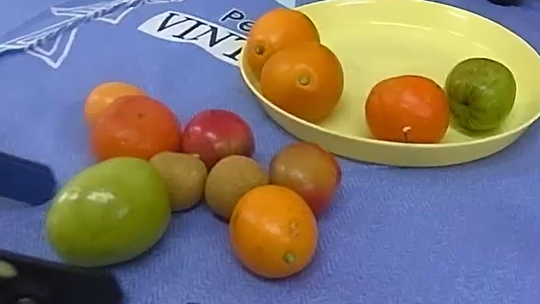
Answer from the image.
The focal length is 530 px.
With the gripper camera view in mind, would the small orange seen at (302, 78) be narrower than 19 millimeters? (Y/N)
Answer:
N
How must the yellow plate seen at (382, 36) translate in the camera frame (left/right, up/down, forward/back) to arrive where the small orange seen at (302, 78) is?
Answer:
Left by 58 millimeters; down by 53 millimeters; back by 103 millimeters
